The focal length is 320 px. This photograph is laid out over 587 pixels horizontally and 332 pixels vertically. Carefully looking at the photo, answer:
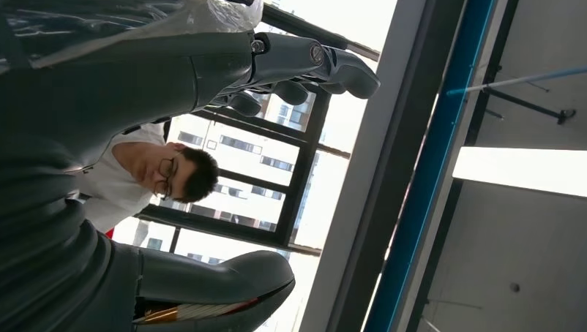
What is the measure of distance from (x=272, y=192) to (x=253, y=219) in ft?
0.804

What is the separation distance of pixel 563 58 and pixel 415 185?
0.946 metres

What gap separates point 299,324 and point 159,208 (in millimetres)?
1293

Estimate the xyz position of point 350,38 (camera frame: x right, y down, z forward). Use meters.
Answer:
(0.430, -0.957, 2.373)

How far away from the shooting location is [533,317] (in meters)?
1.277

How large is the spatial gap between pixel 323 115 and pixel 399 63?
0.672 meters

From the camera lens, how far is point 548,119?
1533mm

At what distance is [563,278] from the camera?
48.44 inches

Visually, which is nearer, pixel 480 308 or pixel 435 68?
pixel 480 308

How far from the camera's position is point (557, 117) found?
1507 millimetres

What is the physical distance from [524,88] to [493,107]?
0.167 metres

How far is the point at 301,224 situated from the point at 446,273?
1.059 meters

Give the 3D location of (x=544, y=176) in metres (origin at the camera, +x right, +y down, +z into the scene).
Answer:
(0.902, 0.038, 1.123)

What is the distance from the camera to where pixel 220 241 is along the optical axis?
2.307m

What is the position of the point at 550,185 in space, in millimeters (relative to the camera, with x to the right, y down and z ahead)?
(902, 68, 1095)

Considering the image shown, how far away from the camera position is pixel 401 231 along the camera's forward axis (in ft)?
5.090

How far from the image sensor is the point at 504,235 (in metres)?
1.455

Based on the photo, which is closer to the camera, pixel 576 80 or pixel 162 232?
pixel 576 80

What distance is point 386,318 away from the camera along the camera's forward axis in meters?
1.518

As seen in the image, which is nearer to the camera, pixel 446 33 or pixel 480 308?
pixel 480 308

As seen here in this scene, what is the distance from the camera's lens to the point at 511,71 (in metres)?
1.742
